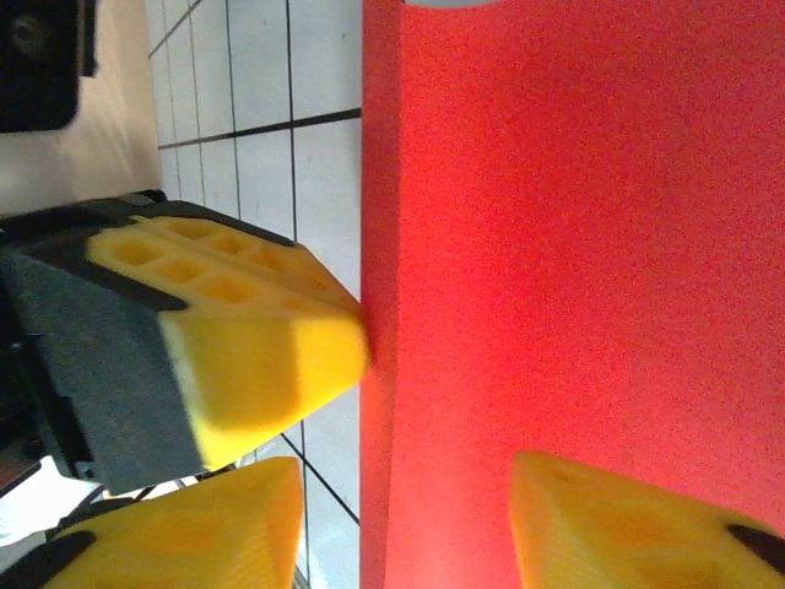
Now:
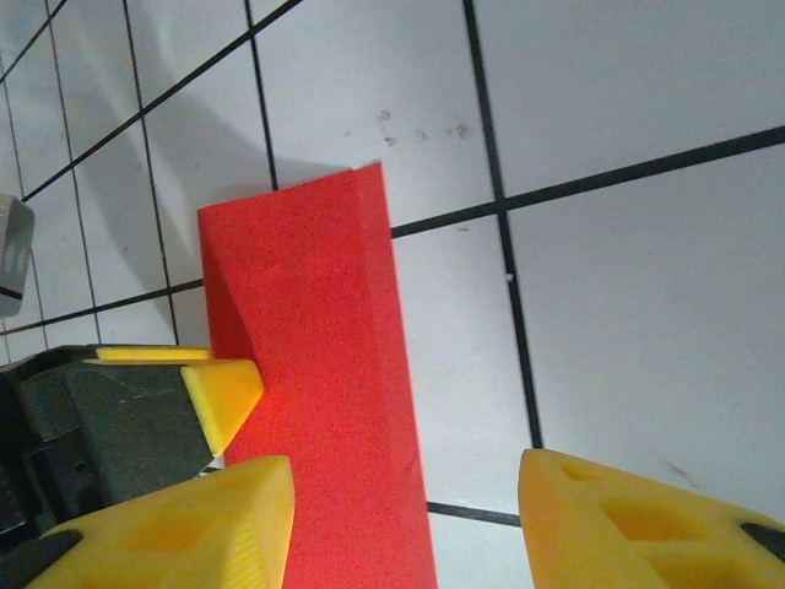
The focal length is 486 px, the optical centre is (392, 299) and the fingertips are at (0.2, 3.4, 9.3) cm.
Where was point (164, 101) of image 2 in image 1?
out of view
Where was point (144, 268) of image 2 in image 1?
[354, 70]
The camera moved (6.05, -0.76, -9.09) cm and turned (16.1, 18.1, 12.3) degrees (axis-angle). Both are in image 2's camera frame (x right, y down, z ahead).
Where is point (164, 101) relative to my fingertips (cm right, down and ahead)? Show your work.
Match in image 1: out of view, so can't triangulate
Depth ≈ 25.2 cm
Right of the camera ≈ -11.9 cm
Down from the camera ≈ -10.4 cm
From the fingertips = (right, down, depth) - fingertips = (-11.9, -10.4, 25.2) - (0.2, 3.4, 9.3) = (-12.1, -13.8, 15.9) cm
Between the fingers? no
